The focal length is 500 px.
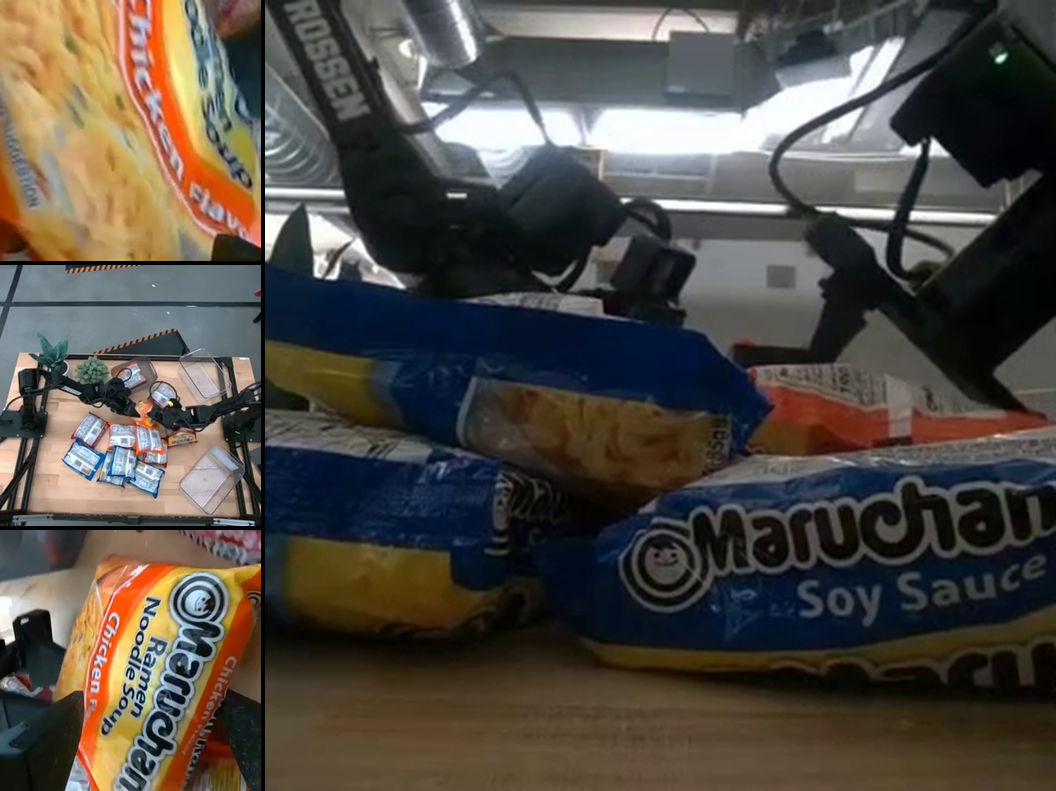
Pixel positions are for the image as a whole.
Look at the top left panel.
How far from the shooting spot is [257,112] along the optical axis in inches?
7.99

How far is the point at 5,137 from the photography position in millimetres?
94

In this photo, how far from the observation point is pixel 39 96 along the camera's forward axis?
0.100 meters

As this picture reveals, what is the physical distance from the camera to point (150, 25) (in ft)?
0.415

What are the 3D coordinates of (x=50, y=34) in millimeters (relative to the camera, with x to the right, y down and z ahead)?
(-17, -20, 104)

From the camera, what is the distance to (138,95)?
12.0cm

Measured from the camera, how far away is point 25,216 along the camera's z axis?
3.73 inches

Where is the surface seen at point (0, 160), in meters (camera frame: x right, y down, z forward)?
(-0.025, 0.006, 0.094)

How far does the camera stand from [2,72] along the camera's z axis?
0.309 feet

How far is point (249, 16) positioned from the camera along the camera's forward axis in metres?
0.257

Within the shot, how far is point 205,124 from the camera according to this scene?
13.9 cm
